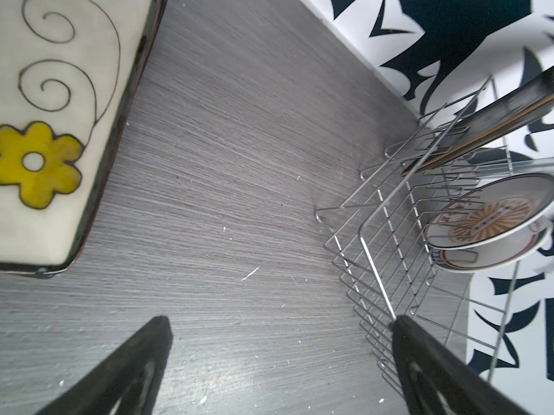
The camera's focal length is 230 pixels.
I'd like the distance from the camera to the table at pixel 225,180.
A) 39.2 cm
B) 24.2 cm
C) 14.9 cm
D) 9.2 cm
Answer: B
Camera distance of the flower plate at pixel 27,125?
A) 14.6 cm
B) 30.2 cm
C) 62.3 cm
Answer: A
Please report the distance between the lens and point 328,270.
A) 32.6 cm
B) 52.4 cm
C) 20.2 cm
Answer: A
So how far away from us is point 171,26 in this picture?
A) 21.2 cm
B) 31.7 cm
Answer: A
